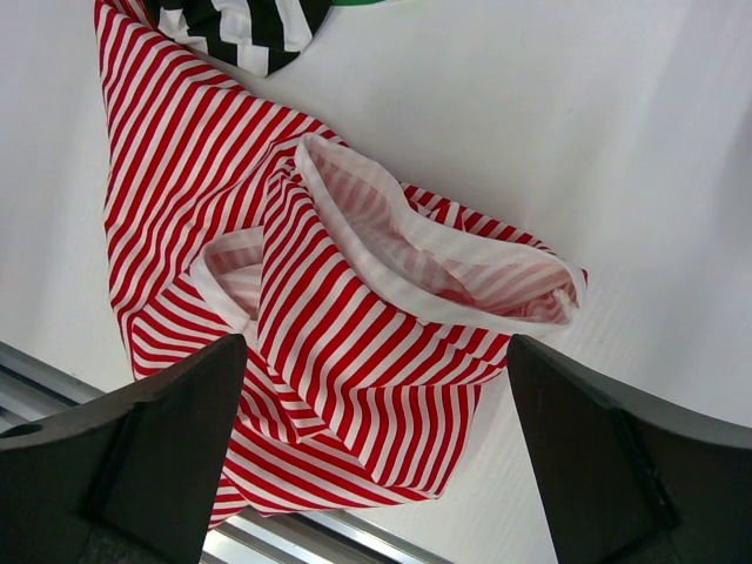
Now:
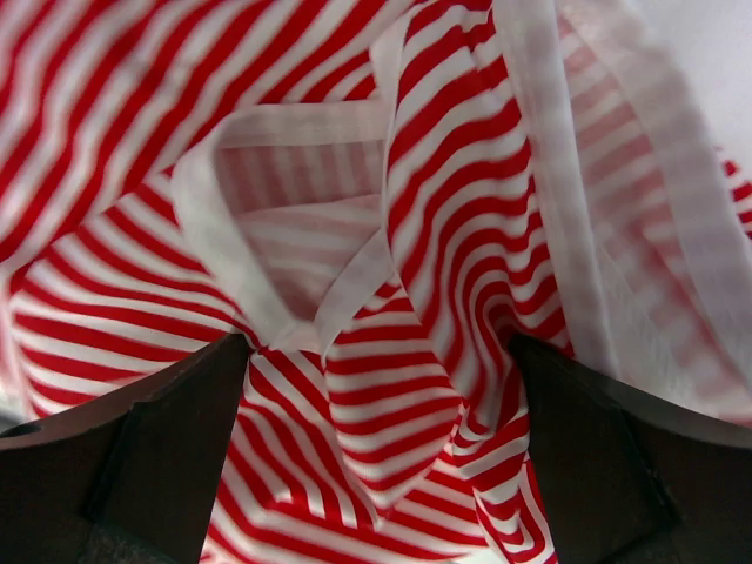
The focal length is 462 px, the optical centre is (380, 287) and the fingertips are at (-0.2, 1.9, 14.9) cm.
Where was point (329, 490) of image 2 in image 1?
[272, 421]
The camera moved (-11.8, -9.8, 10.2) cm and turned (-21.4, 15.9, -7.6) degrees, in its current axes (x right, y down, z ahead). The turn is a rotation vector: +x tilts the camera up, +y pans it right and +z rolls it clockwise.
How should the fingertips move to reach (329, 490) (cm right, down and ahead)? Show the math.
Match in image 1: (272, 421)
Lens distortion: small
Corrected for the turn = (272, 421) rotated by (21.4, -15.9, 7.6) degrees = (122, 223)
Disparity in y = 223 - 490 = -267 px
Pixels from centre = 223 - 287 = -64 px
Depth = (focal length · move down - pixels from centre · move ahead) / disparity = (462 · (-9.8) - (-64) · 10.2) / (-267) = (-4527.6 - (-652.8)) / (-267) = -3874.8 / (-267) = 14.5 cm
Right of the camera = (x - centre x) · depth / focal length = (329 - 380) · 14.5 / 462 = -1.6 cm
Down from the camera = (y - centre y) · depth / focal length = (490 - 287) · 14.5 / 462 = 6.4 cm
From the fingertips = (right, down, depth) - fingertips = (-1.6, 6.4, 14.5) - (-0.2, 1.9, 14.9) = (-1.4, 4.5, -0.4) cm
Between the fingers? no
